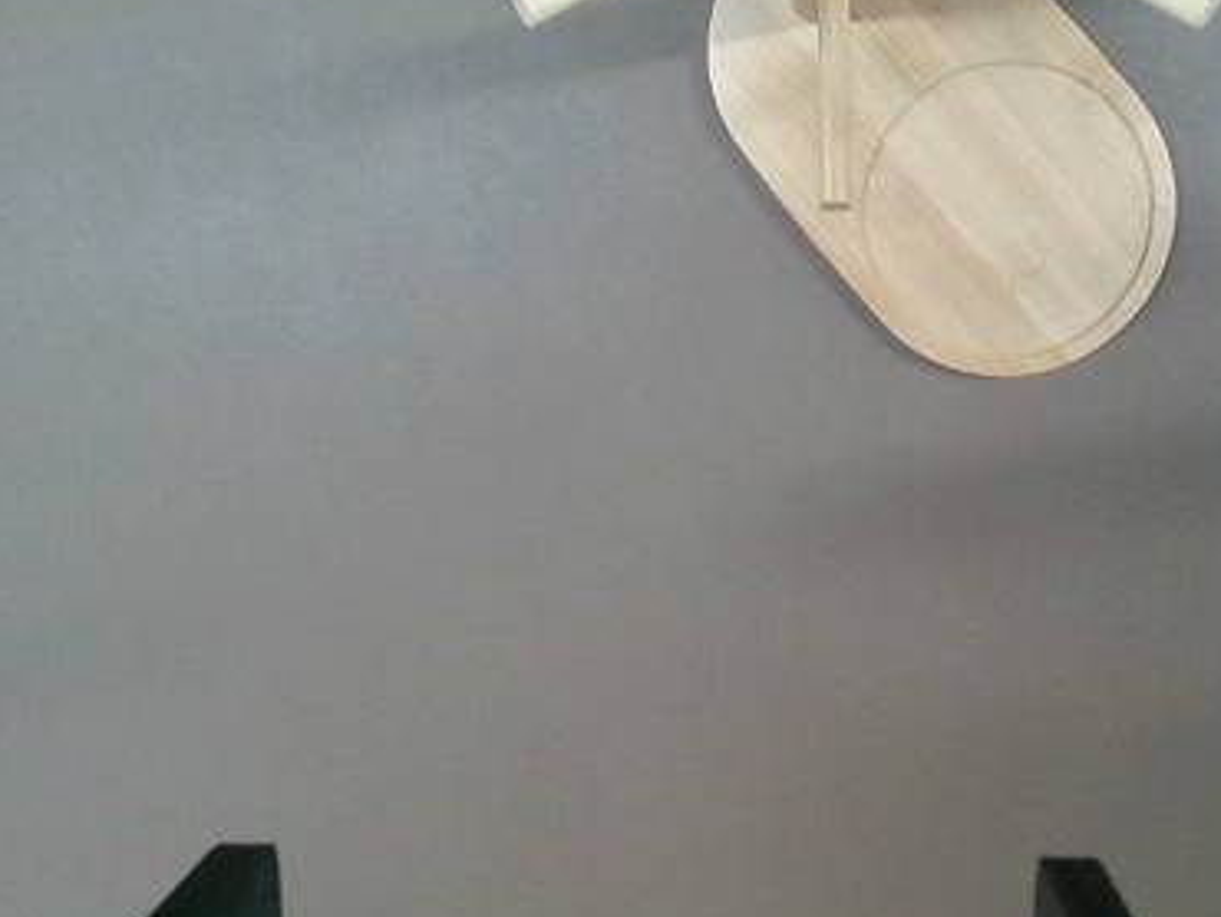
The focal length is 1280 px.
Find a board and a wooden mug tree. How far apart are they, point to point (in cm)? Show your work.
Board: pixel (1004, 232), depth ≈ 53.0 cm
Wooden mug tree: pixel (952, 143), depth ≈ 52.4 cm
Difference across the image ≈ 4.2 cm
Depth difference = 53.0 − 52.4 = 0.6 cm
Total distance = √(difference across the image² + depth difference²) = √(4.2² + 0.6²) = 4.2 cm
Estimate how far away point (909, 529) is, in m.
0.561
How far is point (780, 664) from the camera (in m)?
0.572
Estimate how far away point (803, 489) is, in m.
0.558
